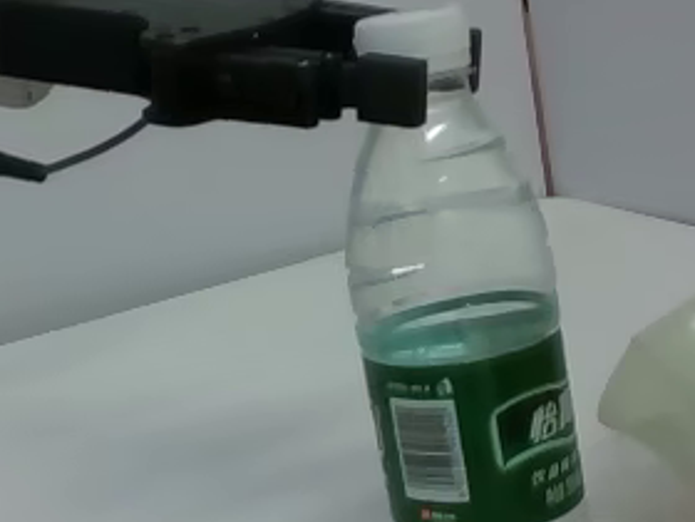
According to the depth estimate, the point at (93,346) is 815 mm from the camera.
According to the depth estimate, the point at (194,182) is 894 mm from the camera.
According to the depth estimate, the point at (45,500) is 614 mm from the camera.
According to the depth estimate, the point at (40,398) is 744 mm from the camera.
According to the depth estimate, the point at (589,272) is 792 mm from the camera.
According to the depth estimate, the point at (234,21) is 419 mm from the camera.
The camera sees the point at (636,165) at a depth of 880 mm.
